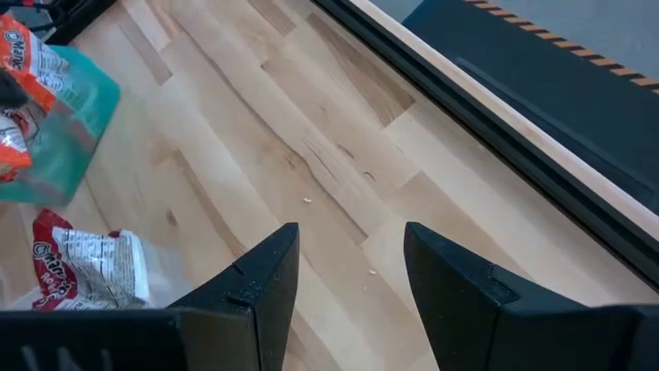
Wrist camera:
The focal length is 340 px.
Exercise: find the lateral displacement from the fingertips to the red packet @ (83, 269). Left by 0.197 m
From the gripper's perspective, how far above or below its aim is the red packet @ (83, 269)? Down by 0.093 m
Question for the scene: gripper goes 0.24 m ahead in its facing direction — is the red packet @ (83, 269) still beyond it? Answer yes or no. No
